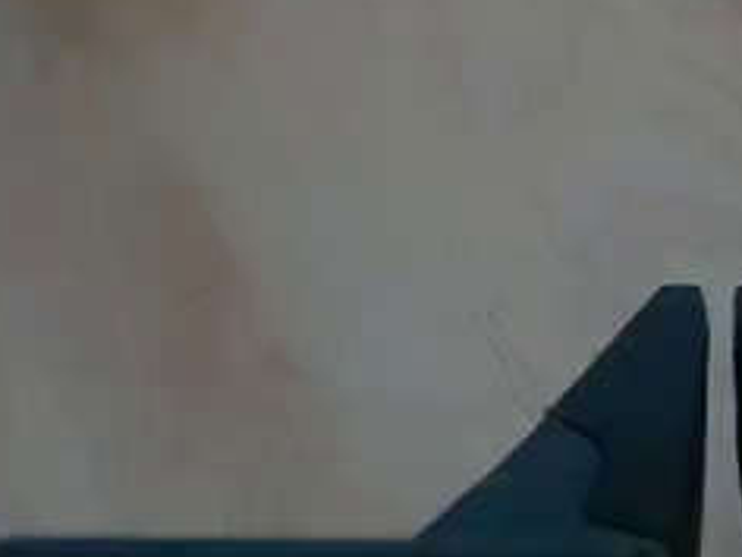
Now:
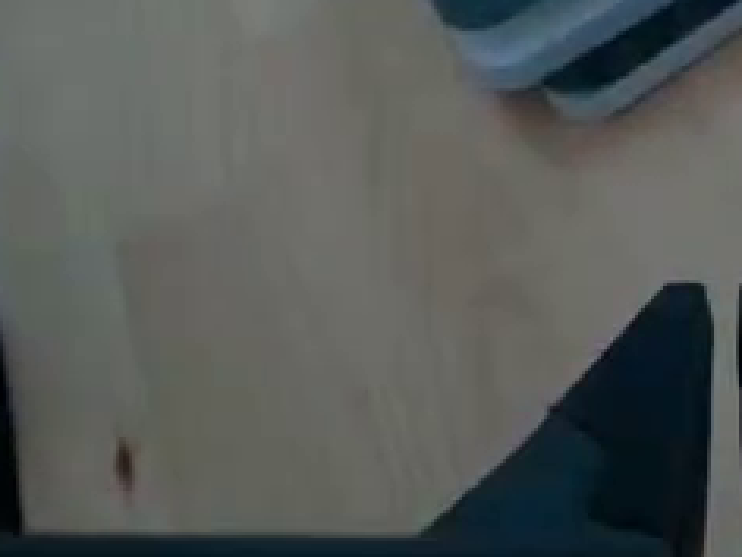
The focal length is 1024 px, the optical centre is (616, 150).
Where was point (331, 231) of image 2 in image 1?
out of view
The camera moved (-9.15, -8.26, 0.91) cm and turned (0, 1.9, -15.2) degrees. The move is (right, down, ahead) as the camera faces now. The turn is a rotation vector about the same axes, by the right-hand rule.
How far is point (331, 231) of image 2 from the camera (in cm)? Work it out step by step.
In image 1: out of view, so can't triangulate
Depth by eye ≈ 21.8 cm
